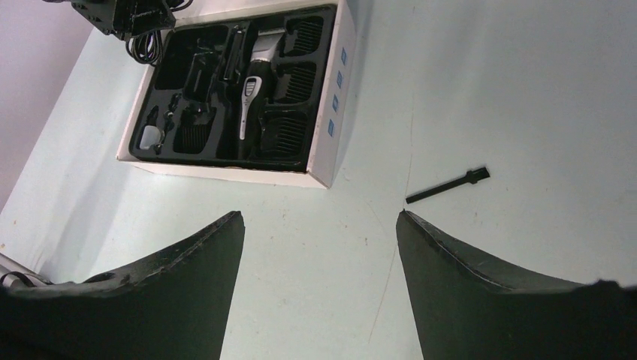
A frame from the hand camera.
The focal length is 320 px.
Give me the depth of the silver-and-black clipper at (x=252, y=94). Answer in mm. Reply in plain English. That's 368 millimeters.
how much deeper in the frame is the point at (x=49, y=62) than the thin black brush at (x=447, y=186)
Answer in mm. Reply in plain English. By about 326 millimeters.
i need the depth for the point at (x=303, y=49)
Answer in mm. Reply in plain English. It's roughly 361 millimeters from the lens.
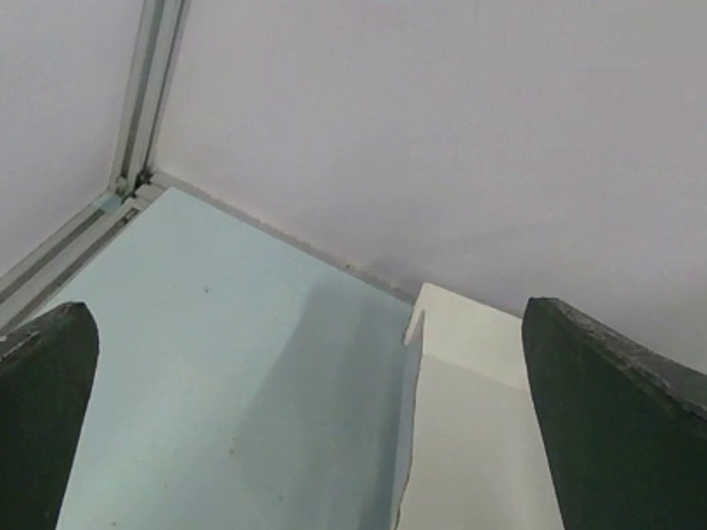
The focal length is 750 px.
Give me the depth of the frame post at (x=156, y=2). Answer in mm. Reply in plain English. That's 644 millimeters.
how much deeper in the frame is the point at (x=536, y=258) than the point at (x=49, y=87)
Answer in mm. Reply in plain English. By about 145 millimeters.
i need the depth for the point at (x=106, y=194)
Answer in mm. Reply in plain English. It's roughly 741 millimeters from the lens.
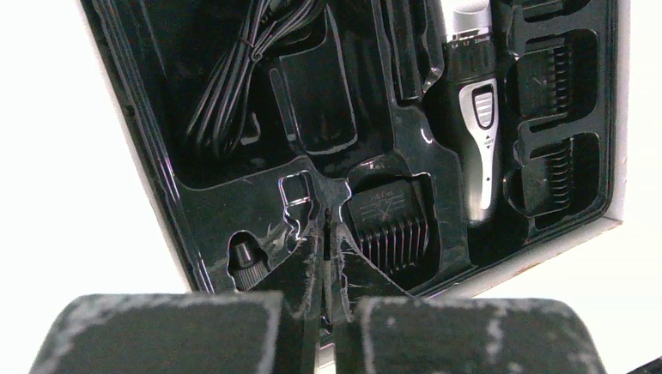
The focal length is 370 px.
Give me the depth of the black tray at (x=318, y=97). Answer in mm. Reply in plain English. That's 194 millimeters.
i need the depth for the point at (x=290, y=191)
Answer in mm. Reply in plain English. It's roughly 167 millimeters from the lens.
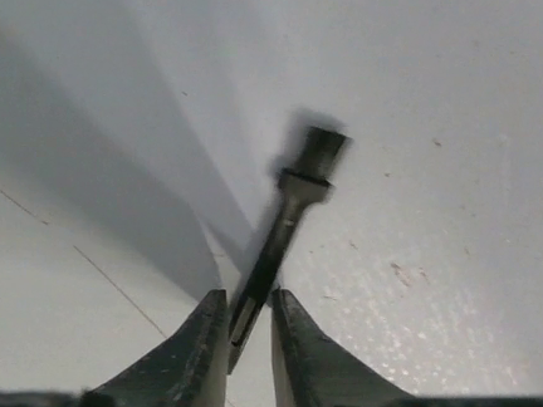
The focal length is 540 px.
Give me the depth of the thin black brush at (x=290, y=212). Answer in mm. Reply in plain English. That's 137 millimeters.
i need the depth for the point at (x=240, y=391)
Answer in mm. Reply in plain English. It's roughly 165 millimeters from the lens.
